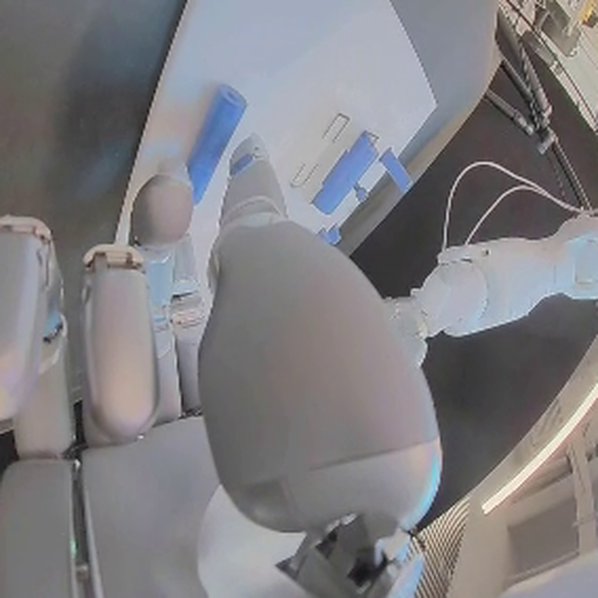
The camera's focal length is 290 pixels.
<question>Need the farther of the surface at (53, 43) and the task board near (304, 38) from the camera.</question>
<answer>task board near (304, 38)</answer>
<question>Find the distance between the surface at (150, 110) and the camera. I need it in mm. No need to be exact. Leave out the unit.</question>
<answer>88</answer>
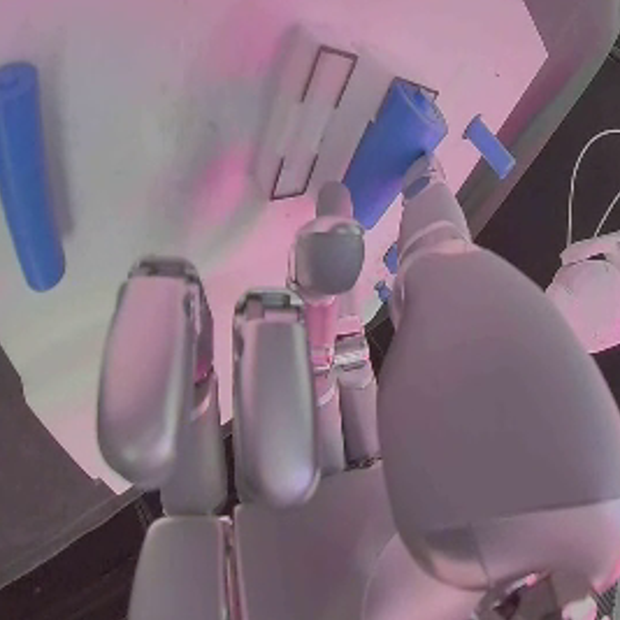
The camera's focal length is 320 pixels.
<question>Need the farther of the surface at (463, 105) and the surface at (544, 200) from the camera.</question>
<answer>surface at (544, 200)</answer>
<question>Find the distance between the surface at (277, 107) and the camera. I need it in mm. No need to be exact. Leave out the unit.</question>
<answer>106</answer>
